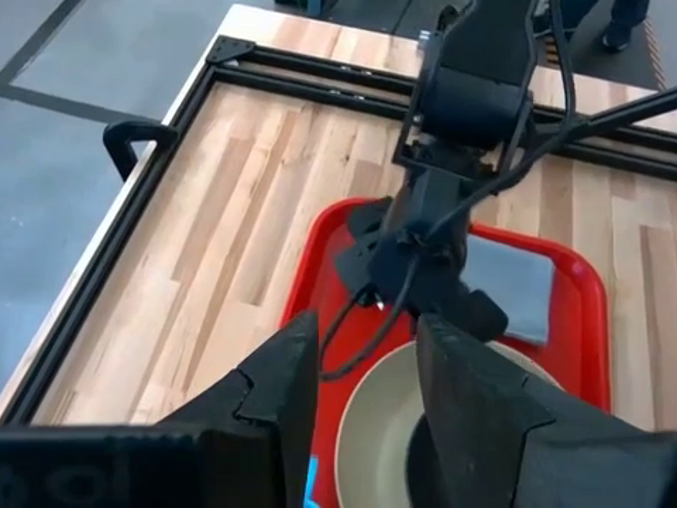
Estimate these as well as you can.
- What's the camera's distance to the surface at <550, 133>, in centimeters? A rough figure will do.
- 65 cm
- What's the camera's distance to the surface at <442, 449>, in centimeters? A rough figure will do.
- 9 cm
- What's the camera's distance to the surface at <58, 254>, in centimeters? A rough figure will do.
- 151 cm
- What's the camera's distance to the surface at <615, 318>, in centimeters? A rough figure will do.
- 55 cm
